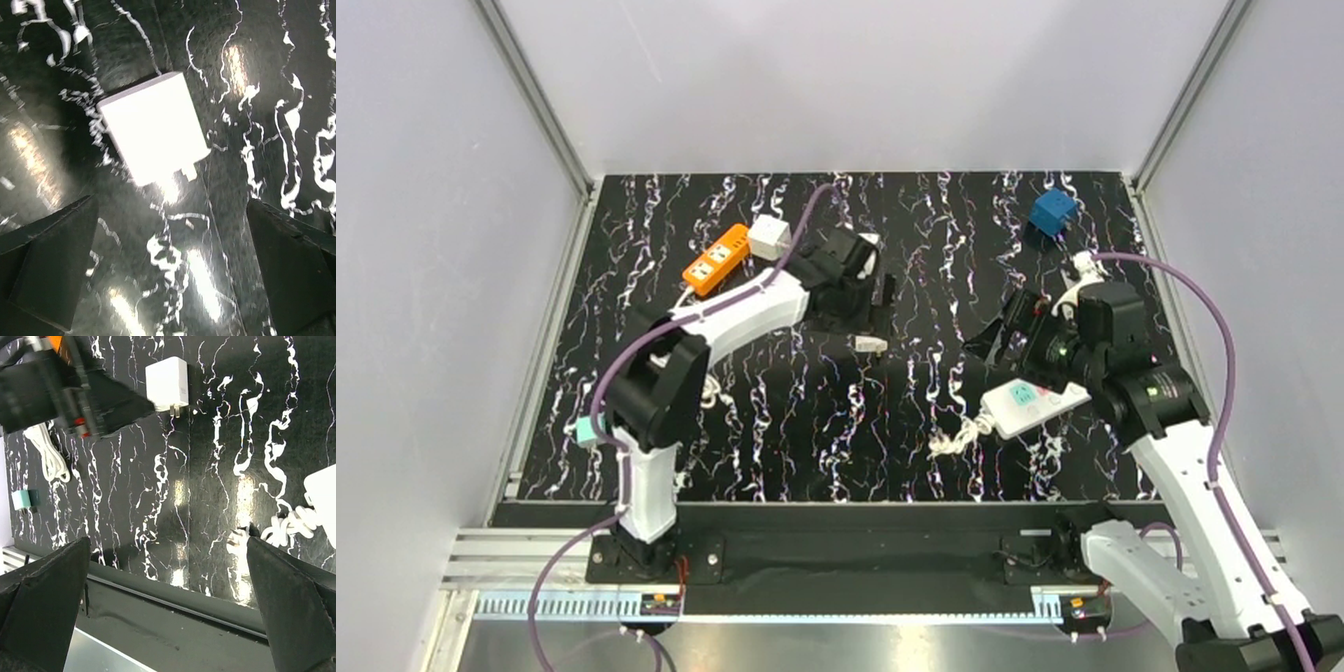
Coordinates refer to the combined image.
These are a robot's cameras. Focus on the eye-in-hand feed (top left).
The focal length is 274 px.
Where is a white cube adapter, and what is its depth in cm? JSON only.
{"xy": [153, 126], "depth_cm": 16.5}
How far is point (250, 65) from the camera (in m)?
0.202
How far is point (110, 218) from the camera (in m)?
0.212
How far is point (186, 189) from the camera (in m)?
0.222
